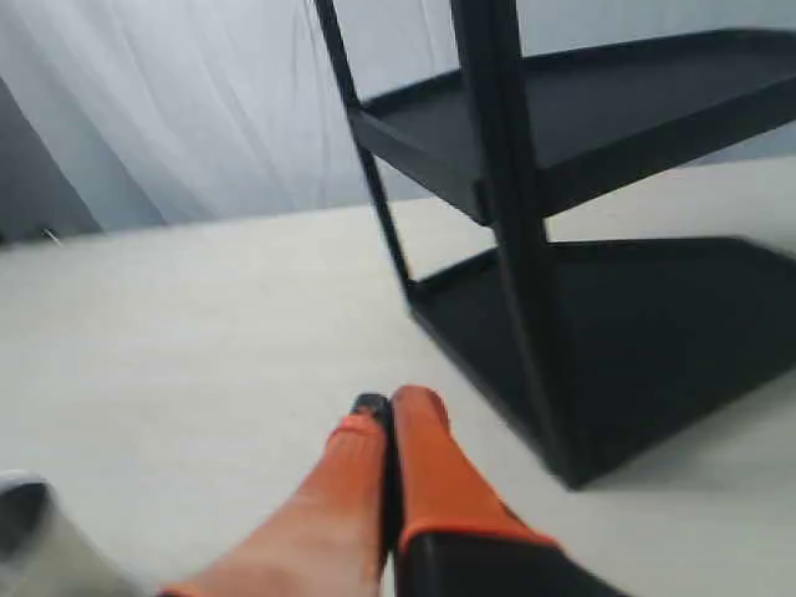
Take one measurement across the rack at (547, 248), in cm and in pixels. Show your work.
Actual size: about 26.5 cm
Edge pixels: (554, 54), (554, 475)
Size in the image = 475 - 54 = 421 px
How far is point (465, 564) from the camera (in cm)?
6.4
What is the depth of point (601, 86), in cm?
35.0
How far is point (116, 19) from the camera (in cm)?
77.6
